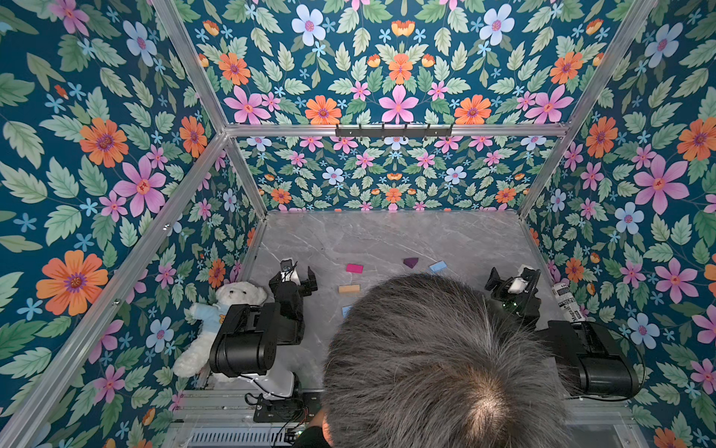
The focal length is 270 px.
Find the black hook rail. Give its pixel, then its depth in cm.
(382, 132), 92.5 cm
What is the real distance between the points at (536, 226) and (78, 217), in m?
1.419
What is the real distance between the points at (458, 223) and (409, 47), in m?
0.683
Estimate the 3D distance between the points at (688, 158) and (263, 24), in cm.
107.4
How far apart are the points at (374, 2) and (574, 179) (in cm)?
83.2
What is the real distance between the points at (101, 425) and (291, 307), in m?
0.424
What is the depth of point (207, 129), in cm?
88.9
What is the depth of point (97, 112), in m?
0.553
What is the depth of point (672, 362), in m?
0.643
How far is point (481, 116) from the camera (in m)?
0.926
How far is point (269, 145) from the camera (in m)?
1.008
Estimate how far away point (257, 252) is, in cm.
110.7
